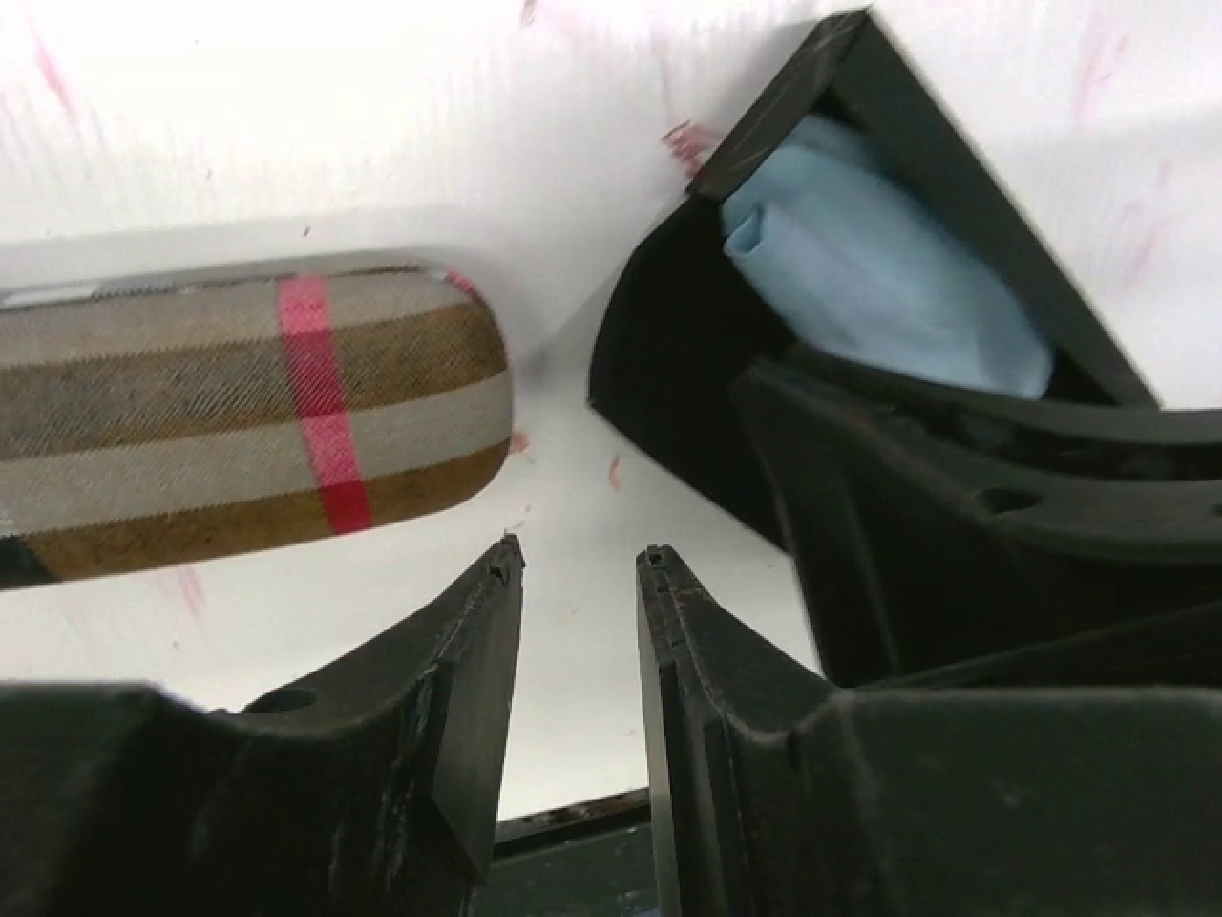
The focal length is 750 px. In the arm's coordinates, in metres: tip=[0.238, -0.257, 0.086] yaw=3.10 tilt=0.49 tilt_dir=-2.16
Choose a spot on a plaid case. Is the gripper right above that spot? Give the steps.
Plaid case: pixel (210, 419)
Where the gripper would land: (525, 425)
Error right in the picture ≈ -0.070 m
Error up in the picture ≈ 0.025 m
Picture right, in the arm's axes = (cos(yaw), sin(yaw)) = (cos(3.10), sin(3.10)) = (-0.999, 0.042)
Picture up, in the arm's axes = (-sin(yaw), cos(yaw)) = (-0.042, -0.999)
Move = error right × picture right + error up × picture up = -0.070 × (-0.999, 0.042) + 0.025 × (-0.042, -0.999) = (0.069, -0.028) m
New position = tip + move = (0.238, -0.257) + (0.069, -0.028) = (0.307, -0.285) m
Distance to move = √(0.069² + (-0.028)²) = 0.074 m
Lined up (within 0.02 m)? 0.074 ≥ 0.02, so no
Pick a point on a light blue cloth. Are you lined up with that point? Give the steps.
Light blue cloth: pixel (871, 281)
Where the gripper would land: (525, 425)
Error right in the picture ≈ 0.090 m
Error up in the picture ≈ 0.040 m
Picture right, in the arm's axes = (cos(yaw), sin(yaw)) = (cos(3.10), sin(3.10)) = (-0.999, 0.042)
Picture up, in the arm's axes = (-sin(yaw), cos(yaw)) = (-0.042, -0.999)
Move = error right × picture right + error up × picture up = 0.090 × (-0.999, 0.042) + 0.040 × (-0.042, -0.999) = (-0.092, -0.036) m
New position = tip + move = (0.238, -0.257) + (-0.092, -0.036) = (0.146, -0.293) m
Distance to move = √((-0.092)² + (-0.036)²) = 0.099 m
Lined up (within 0.02 m)? 0.099 ≥ 0.02, so no
